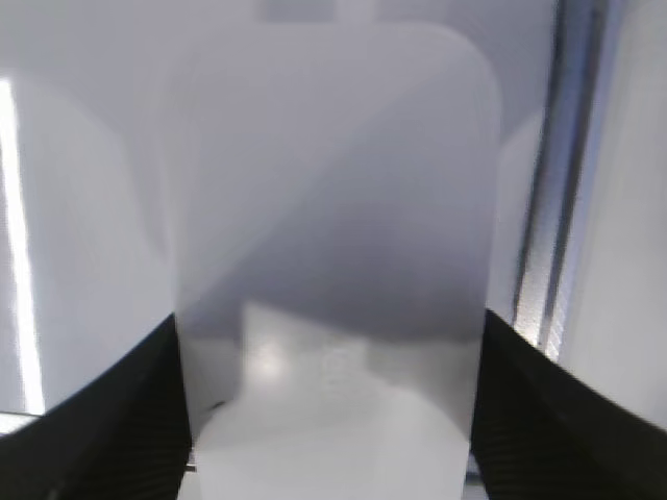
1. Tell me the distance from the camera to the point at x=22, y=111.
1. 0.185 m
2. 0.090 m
1
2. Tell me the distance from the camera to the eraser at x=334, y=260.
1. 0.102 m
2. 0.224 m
1
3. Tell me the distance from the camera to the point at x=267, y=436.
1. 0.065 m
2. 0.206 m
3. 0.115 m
3
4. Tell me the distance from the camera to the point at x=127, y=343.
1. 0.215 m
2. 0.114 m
1
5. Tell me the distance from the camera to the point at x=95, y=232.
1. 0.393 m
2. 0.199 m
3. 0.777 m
2
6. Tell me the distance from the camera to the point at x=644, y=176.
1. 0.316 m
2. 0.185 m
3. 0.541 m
2
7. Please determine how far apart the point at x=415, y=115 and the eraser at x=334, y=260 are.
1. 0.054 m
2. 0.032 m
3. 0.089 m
2
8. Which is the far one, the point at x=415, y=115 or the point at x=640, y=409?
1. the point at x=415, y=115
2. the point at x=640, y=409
2
